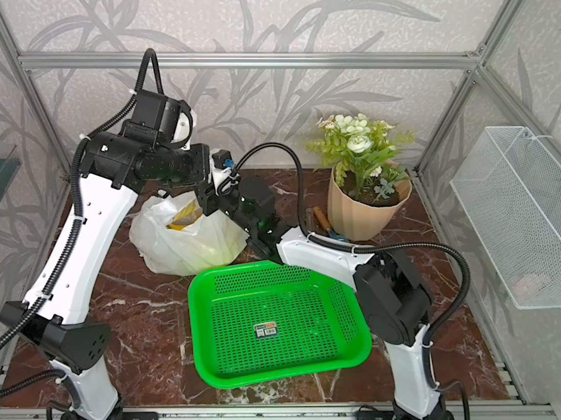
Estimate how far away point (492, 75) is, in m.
0.939
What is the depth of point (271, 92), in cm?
106.1
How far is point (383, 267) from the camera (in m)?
0.582
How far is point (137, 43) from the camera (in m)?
0.943
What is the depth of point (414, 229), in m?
1.079
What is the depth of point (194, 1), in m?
0.870
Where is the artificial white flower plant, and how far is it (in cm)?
(360, 149), 85.7 cm
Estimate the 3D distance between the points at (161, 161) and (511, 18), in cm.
89.9
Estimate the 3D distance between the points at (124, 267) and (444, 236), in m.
0.933
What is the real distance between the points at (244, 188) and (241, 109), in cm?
48.0
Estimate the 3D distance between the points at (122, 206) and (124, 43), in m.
0.634
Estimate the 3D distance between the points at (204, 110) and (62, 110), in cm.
41.8
